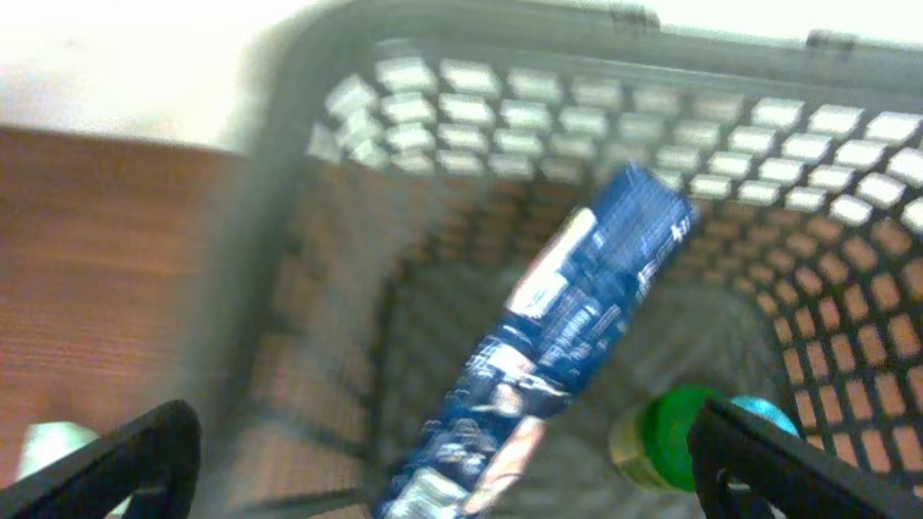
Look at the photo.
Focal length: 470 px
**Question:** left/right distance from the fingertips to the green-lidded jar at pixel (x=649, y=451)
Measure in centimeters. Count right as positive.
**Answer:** +13

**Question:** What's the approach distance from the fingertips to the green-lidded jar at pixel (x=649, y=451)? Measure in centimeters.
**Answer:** 15

